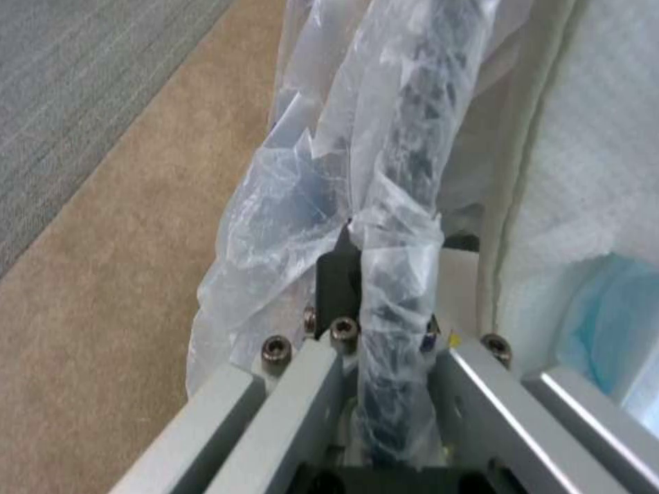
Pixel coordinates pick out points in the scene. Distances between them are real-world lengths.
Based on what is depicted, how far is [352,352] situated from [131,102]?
0.762 m

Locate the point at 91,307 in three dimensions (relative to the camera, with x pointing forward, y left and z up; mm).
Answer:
(469, 335, -64)

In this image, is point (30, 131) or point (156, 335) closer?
point (156, 335)

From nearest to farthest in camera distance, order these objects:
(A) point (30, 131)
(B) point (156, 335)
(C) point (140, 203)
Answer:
(B) point (156, 335) → (C) point (140, 203) → (A) point (30, 131)

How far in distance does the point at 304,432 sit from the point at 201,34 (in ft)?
3.037

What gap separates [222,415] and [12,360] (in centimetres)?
53.0

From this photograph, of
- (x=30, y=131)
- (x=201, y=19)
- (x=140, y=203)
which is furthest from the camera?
(x=201, y=19)

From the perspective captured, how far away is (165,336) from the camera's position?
1.523 feet

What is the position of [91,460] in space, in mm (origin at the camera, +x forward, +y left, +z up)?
(400, 287, -193)

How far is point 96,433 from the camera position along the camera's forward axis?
41.1 cm

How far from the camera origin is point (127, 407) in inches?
16.77

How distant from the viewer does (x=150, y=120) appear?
0.659m

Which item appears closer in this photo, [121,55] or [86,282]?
[86,282]

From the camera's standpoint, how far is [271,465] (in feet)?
0.207

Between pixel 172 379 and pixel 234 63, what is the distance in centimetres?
56.1

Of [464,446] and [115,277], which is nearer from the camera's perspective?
[464,446]

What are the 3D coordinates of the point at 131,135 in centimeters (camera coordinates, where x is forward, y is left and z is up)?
(63.7, 37.5, 15.9)

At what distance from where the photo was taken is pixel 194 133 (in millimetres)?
652

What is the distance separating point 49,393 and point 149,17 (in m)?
0.732

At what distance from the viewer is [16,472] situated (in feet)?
1.271

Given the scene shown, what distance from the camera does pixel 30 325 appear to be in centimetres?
45.0

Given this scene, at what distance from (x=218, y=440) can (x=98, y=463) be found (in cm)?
44.8

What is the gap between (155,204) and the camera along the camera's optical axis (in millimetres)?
561
